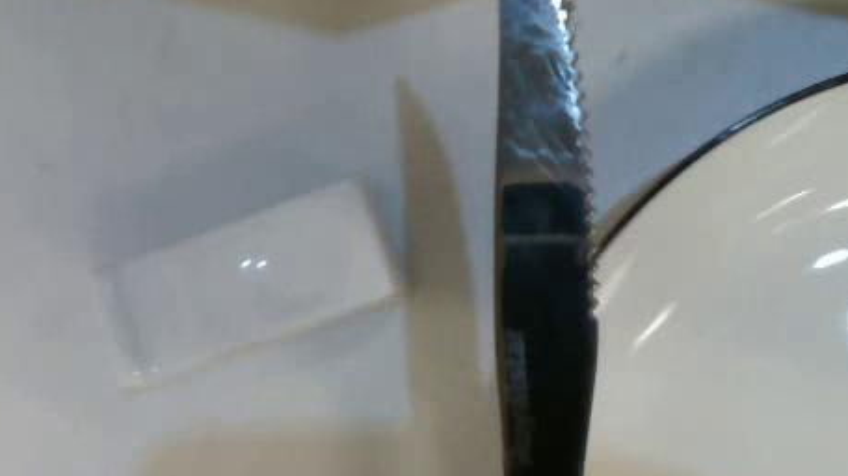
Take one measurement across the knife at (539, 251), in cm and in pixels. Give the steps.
Real size ≈ 1.3 cm
Endpoints: (497, 252), (588, 250)
Size in pixels = √((588 − 497)² + (252 − 250)²) = 91 px
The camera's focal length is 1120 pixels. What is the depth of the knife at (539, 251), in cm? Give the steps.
Distance = focal length × real size / size in pixels = 1120 × 1.3 / 91 = 16.0 cm
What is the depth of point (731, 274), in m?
0.256
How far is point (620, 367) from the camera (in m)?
0.260
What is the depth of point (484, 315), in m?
0.277
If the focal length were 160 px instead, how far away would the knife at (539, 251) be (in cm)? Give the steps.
Distance = focal length × real size / size in pixels = 160 × 1.3 / 91 = 2.3 cm
